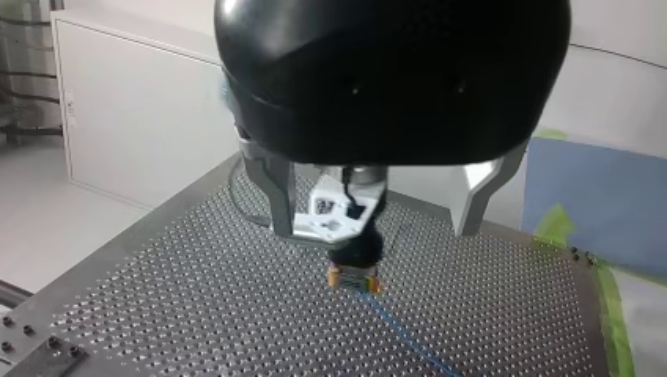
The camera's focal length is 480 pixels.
Looking at this photo, what's the depth of the point at x=565, y=286?
around 0.91 m
Estimate depth: the point at x=11, y=36.
around 2.01 m
Quick one: depth of the point at x=150, y=291?
around 0.69 m
How far into the scene is the point at x=143, y=192, counting from the camera?
around 1.93 m
How far away does the point at x=35, y=80 sit from the point where this was shot?
around 2.08 m
Depth estimate for the point at x=181, y=73, please.
around 1.64 m
From the point at x=11, y=36, how far is the point at x=118, y=128?
around 0.71 m
